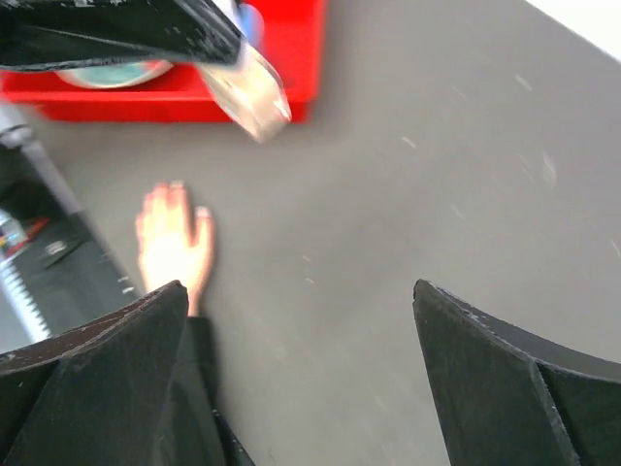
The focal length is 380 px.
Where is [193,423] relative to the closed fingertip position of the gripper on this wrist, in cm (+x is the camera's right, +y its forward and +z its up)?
(-11.3, 22.9, -16.8)

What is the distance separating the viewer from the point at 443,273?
0.456 meters

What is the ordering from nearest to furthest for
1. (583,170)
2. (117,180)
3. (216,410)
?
(216,410) → (583,170) → (117,180)

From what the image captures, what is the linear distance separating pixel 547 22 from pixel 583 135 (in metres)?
0.193

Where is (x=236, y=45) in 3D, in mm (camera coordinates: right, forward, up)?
(-27, 137, 69)

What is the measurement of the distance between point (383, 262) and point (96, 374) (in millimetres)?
407

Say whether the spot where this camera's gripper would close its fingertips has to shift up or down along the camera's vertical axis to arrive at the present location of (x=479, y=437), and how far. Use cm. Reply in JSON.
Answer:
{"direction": "down", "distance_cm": 2.9}

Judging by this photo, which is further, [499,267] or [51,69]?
[499,267]

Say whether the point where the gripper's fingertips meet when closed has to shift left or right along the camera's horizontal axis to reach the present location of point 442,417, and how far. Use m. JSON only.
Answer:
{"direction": "right", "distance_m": 0.045}

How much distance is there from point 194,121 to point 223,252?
0.206 m

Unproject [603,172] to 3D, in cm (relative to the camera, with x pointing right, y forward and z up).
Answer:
(37.3, 47.8, 8.1)

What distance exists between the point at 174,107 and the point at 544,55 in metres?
0.528

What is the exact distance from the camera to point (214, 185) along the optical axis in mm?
518

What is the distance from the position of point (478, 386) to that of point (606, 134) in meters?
0.558

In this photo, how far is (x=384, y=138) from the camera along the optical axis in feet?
1.705

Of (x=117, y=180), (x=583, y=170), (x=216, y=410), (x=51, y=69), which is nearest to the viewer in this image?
(x=51, y=69)

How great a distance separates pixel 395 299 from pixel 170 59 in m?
0.376

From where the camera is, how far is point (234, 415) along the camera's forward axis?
427 millimetres

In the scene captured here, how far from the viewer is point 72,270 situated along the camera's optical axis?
495 millimetres

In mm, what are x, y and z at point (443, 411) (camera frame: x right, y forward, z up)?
(41, 115, -53)

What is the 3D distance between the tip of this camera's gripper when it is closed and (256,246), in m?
0.344

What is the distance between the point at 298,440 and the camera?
41.4cm

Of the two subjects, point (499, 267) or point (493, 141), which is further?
point (493, 141)

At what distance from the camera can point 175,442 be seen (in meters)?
0.364

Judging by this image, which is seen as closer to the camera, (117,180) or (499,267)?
(499,267)

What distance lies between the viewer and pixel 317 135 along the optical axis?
0.529 m

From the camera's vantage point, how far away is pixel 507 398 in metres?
0.080
